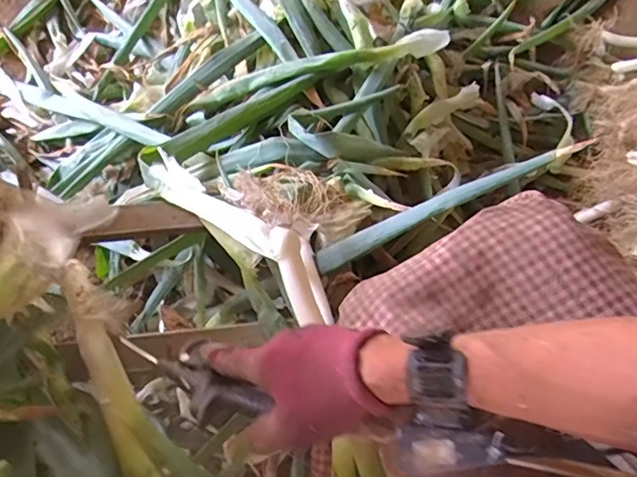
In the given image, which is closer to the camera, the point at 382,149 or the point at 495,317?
the point at 495,317

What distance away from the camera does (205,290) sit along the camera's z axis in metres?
0.844

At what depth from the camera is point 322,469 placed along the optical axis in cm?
48.3

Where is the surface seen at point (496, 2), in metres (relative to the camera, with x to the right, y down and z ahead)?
(0.435, -0.575, 1.263)

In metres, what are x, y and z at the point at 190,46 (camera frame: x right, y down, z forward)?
(-0.251, -0.378, 1.020)

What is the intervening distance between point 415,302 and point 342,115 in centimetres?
43.6

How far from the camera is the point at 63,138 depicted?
0.974 metres

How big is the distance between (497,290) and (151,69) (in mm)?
895

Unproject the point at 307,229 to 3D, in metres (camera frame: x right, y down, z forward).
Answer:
(-0.013, -0.010, 0.592)

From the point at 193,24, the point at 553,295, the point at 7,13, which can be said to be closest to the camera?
the point at 553,295

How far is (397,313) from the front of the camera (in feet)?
1.468

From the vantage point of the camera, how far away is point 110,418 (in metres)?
0.479

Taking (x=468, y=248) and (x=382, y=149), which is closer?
(x=468, y=248)

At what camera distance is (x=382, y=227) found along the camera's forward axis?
519 millimetres

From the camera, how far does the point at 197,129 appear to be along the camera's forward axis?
2.405ft

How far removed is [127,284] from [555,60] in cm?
105.9

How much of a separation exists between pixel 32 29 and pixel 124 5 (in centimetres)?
20.8

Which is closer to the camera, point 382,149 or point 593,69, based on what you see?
point 382,149

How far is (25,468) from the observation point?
15.66 inches

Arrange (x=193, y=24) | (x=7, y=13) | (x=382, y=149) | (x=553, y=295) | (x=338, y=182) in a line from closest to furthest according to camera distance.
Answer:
(x=553, y=295)
(x=338, y=182)
(x=382, y=149)
(x=193, y=24)
(x=7, y=13)

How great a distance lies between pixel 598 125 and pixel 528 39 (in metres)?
0.319

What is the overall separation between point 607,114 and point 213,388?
98.2 cm

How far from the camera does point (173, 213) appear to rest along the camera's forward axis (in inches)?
24.01
